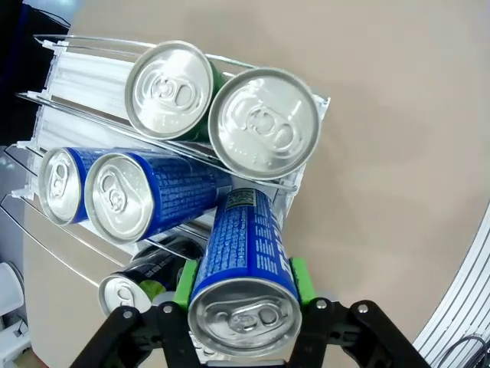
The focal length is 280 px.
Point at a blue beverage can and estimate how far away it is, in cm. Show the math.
Location: (238, 237)
Edges: (196, 277), (290, 267)
Apparent size = √((290 − 196)² + (277 − 267)²) = 95 px
True size ≈ 4.2 cm
Distance from the camera = focal length × true size / apparent size = 280 × 4.2 / 95 = 12.4 cm
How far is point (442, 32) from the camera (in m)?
0.214
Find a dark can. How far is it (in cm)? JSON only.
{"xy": [126, 292], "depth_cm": 17.1}
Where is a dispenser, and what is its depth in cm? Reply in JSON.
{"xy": [84, 73], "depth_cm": 29.2}
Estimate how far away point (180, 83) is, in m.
0.129
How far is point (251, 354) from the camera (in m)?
0.107
